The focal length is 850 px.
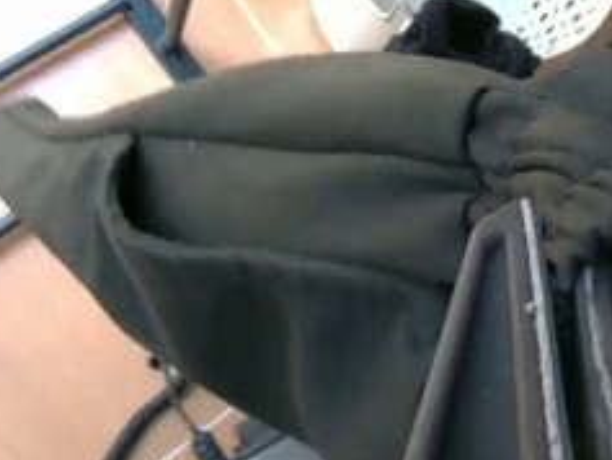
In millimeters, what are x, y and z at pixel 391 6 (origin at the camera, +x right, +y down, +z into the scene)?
(98, -251, 959)

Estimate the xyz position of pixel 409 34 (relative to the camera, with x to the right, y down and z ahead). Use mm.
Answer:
(120, -223, 970)

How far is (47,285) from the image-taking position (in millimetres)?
1188

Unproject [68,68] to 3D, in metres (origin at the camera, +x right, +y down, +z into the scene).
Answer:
(-0.308, -0.214, 1.229)

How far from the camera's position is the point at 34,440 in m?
1.170

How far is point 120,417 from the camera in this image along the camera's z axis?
46.93 inches

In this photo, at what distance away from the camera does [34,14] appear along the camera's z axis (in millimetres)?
1231

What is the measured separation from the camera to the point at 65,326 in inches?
46.73

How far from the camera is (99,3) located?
1.244 meters

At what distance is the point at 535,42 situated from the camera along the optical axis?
45.90 inches

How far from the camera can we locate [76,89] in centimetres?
122.5

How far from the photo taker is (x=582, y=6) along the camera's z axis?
1.115m
